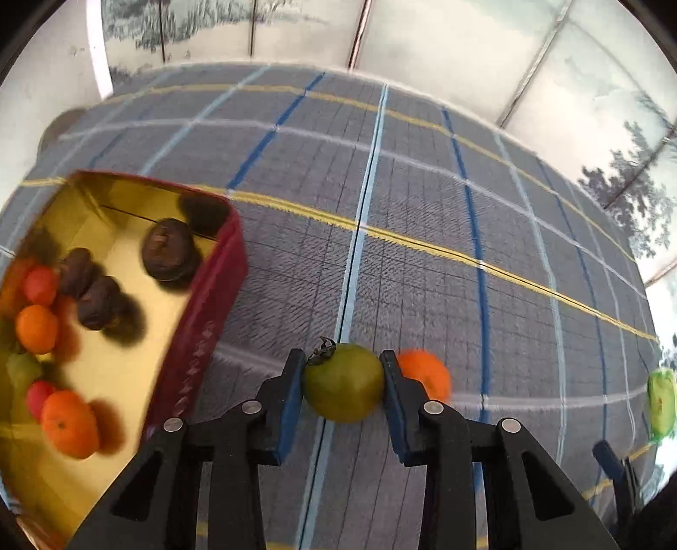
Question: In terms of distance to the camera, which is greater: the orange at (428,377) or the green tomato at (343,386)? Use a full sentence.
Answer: Between the orange at (428,377) and the green tomato at (343,386), the greater distance from the camera belongs to the orange.

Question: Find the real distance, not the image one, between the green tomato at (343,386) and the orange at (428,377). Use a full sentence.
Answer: The Euclidean distance from the green tomato at (343,386) to the orange at (428,377) measures 4.8 cm.

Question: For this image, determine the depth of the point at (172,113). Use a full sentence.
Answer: The camera is separated from the point at (172,113) by 23.7 cm.

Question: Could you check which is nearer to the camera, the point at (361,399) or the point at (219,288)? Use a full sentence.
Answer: Checking the point at (361,399) against the point at (219,288), the one with less depth is the point at (361,399).

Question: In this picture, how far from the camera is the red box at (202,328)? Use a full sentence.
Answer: From the viewpoint of this photo, the red box at (202,328) is 10.6 cm away.

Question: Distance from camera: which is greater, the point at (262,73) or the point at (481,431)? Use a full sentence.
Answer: Of the point at (262,73) and the point at (481,431), the more distant from the viewpoint is the point at (262,73).

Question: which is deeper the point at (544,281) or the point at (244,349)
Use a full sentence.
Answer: Between the point at (544,281) and the point at (244,349), the more distant from the lens is the point at (544,281).

